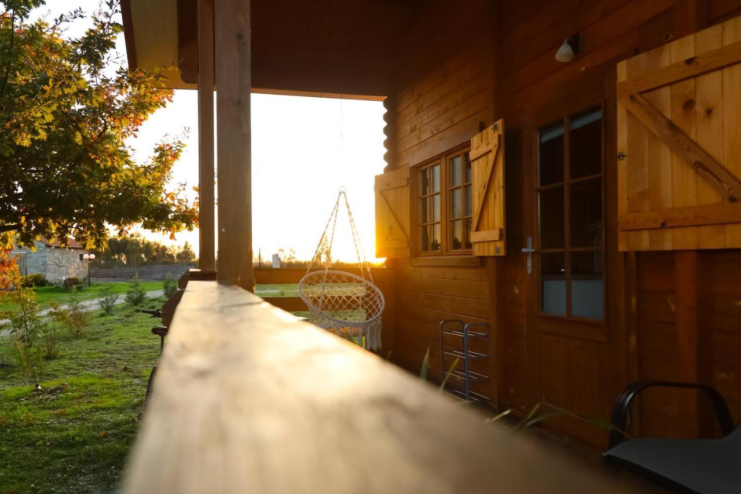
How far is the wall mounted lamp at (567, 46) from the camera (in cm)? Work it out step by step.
Edge pixels: (579, 33), (557, 61)
Real span ≈ 21.1 cm
Apparent span = √((579 - 557)² + (61 - 33)²) = 36 px
Focal length ≈ 530 px
Distance from the camera = focal length · real span / apparent span = 530 · 21.1 / 36 = 310.6 cm
